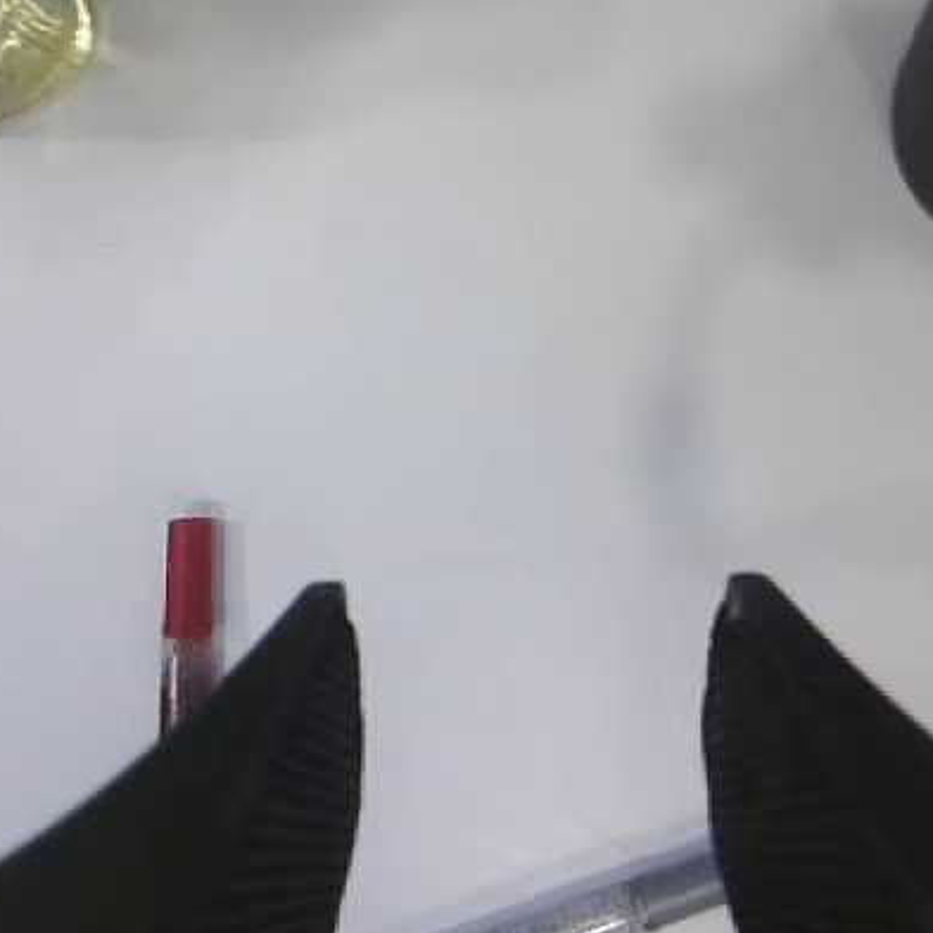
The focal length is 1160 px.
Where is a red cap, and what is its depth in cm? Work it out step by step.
Pixel: (193, 547)
Edges: (190, 638), (194, 519)
Span in the image = sqrt((194 - 190)^2 + (638 - 519)^2) = 119 px
True span ≈ 3.3 cm
Depth = focal length * true span / span in the image = 1160 * 3.3 / 119 = 32.2 cm
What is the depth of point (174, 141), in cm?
35.4
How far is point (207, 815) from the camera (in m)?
0.08
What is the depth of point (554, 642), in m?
0.32
